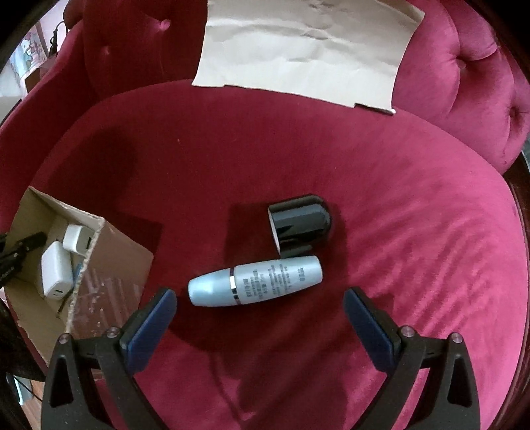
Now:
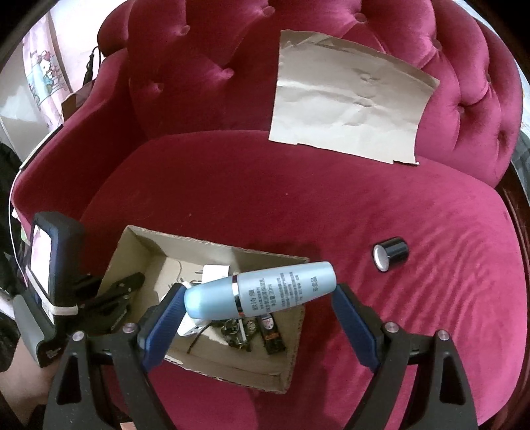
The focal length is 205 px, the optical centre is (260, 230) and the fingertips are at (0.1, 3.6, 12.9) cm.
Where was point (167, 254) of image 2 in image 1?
[66, 217]
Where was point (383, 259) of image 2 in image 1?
[274, 232]
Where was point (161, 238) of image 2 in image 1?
[55, 202]
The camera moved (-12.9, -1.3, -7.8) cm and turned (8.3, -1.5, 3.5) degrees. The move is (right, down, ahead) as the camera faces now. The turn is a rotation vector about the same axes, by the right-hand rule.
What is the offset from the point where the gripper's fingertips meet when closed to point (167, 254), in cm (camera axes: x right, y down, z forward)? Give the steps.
In image 1: (66, 217)
Lens distortion: too large to triangulate
Depth ≈ 25.3 cm
Right of the camera ≈ -12.5 cm
Down from the camera ≈ 3.3 cm
Offset = (right, down, depth) - fingertips = (-12.5, 3.3, 25.3) - (0.1, 3.6, 12.9) = (-12.6, -0.3, 12.4) cm
Between the fingers? no
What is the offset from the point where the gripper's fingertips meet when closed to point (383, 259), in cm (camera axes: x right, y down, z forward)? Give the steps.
In image 1: (274, 232)
Lens distortion: too large to triangulate
Depth ≈ 20.8 cm
Right of the camera ≈ 14.4 cm
Down from the camera ≈ 3.4 cm
Offset = (right, down, depth) - fingertips = (14.4, 3.4, 20.8) - (0.1, 3.6, 12.9) = (14.3, -0.2, 7.9) cm
Between the fingers? no
